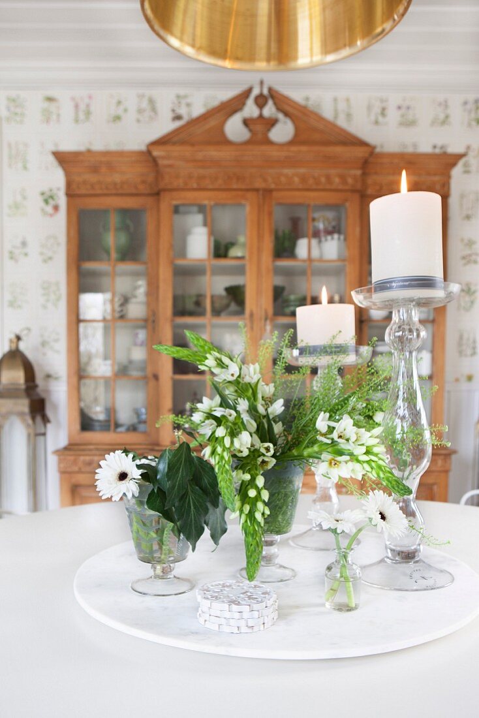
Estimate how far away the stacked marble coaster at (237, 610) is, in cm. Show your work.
Edge pixels: (198, 607), (277, 607)
Physical span: about 9.3 cm
Apparent span = 277 - 198 = 79 px
Focal length: about 620 px
Distance = focal length * physical span / apparent span = 620 * 9.3 / 79 = 73.0 cm
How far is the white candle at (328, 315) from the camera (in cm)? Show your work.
Edge pixels: (324, 285), (324, 345)
Physical span: about 11.1 cm
Apparent span = 345 - 285 = 60 px
Distance = focal length * physical span / apparent span = 620 * 11.1 / 60 = 114.7 cm
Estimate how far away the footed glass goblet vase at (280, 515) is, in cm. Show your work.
Edge pixels: (285, 463), (275, 582)
Physical span: about 17.8 cm
Apparent span = sqrt((285 - 275)^2 + (582 - 463)^2) = 119 px
Distance = focal length * physical span / apparent span = 620 * 17.8 / 119 = 92.7 cm
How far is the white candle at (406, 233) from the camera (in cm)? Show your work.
Edge pixels: (402, 191), (401, 285)
Physical span: about 13.3 cm
Apparent span = sqrt((402 - 401)^2 + (285 - 191)^2) = 94 px
Distance = focal length * physical span / apparent span = 620 * 13.3 / 94 = 87.7 cm
